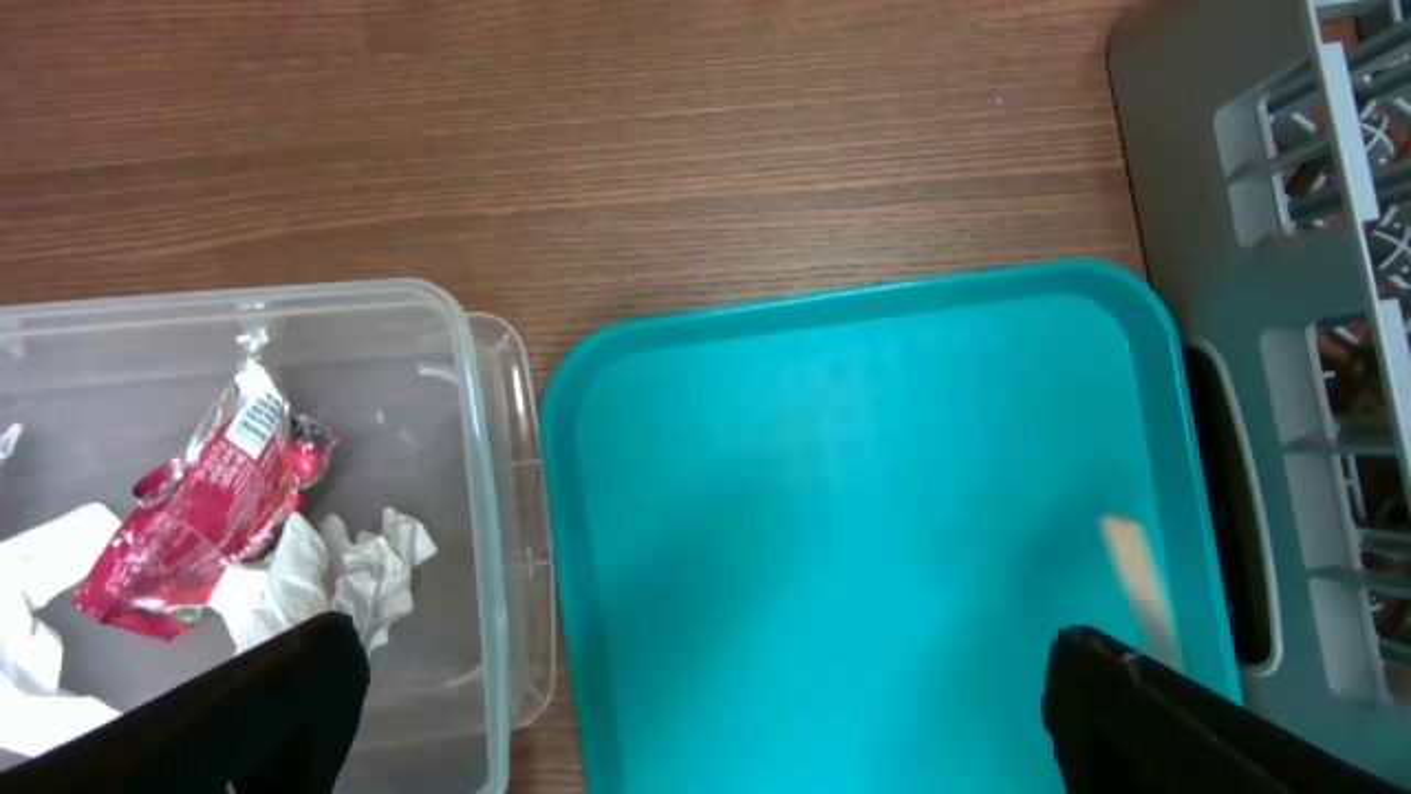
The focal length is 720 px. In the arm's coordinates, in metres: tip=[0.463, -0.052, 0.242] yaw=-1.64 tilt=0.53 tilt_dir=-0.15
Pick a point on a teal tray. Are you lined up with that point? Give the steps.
Teal tray: pixel (845, 462)
Spot straight below the gripper: (678, 508)
Offset right in the image ≈ 0.079 m
Offset up in the image ≈ 0.022 m
Image right, in the arm's axes = (cos(yaw), sin(yaw)) = (cos(-1.64), sin(-1.64)) = (-0.069, -0.998)
Image up, in the arm's axes = (-sin(yaw), cos(yaw)) = (0.998, -0.069)
Move = offset right * image right + offset up * image up = 0.079 * (-0.069, -0.998) + 0.022 * (0.998, -0.069) = (0.017, -0.080) m
New position = tip + move = (0.463, -0.052) + (0.017, -0.080) = (0.480, -0.132) m
Distance to move = sqrt(0.017^2 + (-0.080)^2) = 0.082 m
Lined up (within 0.02 m)? 0.082 >= 0.02, so no
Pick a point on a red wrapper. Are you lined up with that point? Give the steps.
Red wrapper: pixel (217, 499)
Spot straight below the gripper: (678, 508)
Offset right in the image ≈ -0.194 m
Offset up in the image ≈ 0.004 m
Image right, in the arm's axes = (cos(yaw), sin(yaw)) = (cos(-1.64), sin(-1.64)) = (-0.069, -0.998)
Image up, in the arm's axes = (-sin(yaw), cos(yaw)) = (0.998, -0.069)
Move = offset right * image right + offset up * image up = -0.194 * (-0.069, -0.998) + 0.004 * (0.998, -0.069) = (0.017, 0.193) m
New position = tip + move = (0.463, -0.052) + (0.017, 0.193) = (0.480, 0.141) m
Distance to move = sqrt(0.017^2 + 0.193^2) = 0.194 m
Lined up (within 0.02 m)? 0.194 >= 0.02, so no
